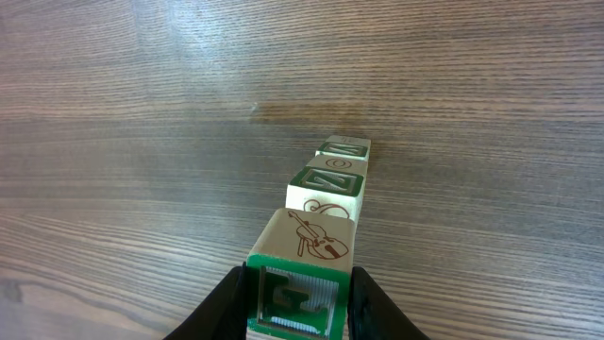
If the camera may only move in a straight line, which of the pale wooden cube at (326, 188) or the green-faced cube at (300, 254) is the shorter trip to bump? the green-faced cube
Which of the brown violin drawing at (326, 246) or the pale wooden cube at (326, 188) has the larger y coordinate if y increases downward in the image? the brown violin drawing
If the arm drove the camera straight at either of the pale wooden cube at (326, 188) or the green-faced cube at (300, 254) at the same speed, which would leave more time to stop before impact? the pale wooden cube
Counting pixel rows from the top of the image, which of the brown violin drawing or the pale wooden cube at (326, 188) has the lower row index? the pale wooden cube
